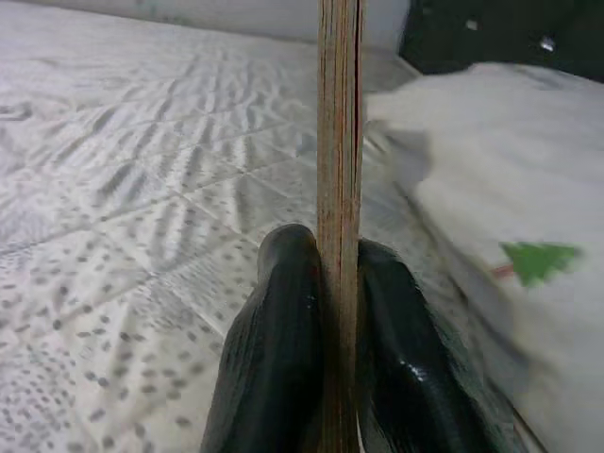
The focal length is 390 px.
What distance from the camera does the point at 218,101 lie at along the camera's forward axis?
70.4 centimetres

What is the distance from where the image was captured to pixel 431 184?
1.331 ft

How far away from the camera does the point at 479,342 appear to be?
323mm

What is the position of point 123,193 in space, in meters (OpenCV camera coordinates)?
(-0.198, -0.034, 0.423)

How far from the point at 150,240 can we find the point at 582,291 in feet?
1.145

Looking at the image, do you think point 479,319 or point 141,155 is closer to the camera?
point 479,319

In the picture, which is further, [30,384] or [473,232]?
[473,232]

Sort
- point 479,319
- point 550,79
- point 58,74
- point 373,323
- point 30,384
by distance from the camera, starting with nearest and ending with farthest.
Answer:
point 373,323 < point 30,384 < point 479,319 < point 550,79 < point 58,74

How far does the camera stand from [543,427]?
0.797 ft

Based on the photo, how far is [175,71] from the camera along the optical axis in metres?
0.814

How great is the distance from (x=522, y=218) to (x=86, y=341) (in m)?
0.337

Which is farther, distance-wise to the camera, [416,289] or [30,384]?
[30,384]

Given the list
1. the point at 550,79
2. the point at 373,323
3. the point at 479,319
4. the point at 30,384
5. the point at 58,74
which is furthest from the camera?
the point at 58,74

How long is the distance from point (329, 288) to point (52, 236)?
35.9cm

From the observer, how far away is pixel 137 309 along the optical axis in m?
0.300

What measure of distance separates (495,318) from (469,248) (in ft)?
0.206

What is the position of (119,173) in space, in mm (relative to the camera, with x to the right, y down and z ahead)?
(-218, -62, 456)

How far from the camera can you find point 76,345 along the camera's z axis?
0.266 meters

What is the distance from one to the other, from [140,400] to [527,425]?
0.840 ft

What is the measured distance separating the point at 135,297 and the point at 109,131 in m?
0.329

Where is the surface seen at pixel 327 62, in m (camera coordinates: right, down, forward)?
(0.005, -0.035, 0.084)

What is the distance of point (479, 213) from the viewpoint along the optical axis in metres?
0.330

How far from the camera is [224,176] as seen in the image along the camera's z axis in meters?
0.488
